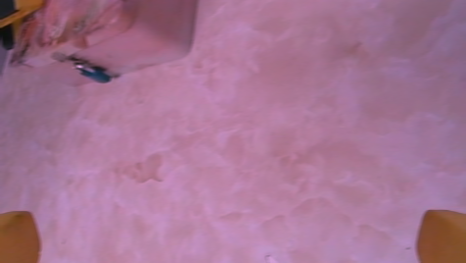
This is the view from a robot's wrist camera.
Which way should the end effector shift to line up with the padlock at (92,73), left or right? left
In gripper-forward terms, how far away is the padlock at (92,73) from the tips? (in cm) 32 cm
